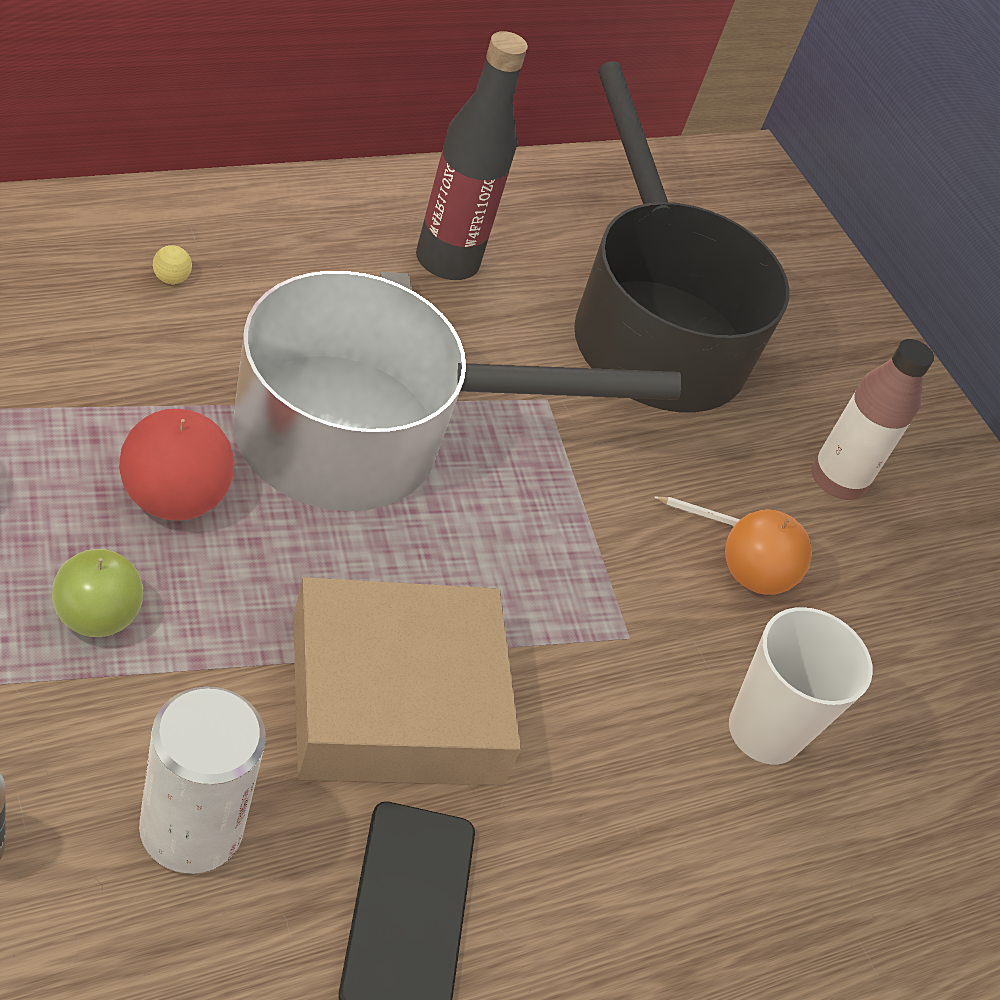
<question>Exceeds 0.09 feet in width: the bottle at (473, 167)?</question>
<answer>Yes.</answer>
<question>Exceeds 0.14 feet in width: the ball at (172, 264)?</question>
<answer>No.</answer>
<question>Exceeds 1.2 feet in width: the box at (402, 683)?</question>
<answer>No.</answer>
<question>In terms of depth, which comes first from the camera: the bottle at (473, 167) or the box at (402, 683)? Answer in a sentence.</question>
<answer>That's the box.</answer>
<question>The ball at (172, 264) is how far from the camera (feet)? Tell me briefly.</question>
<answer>About 4.2 feet from the camera.</answer>
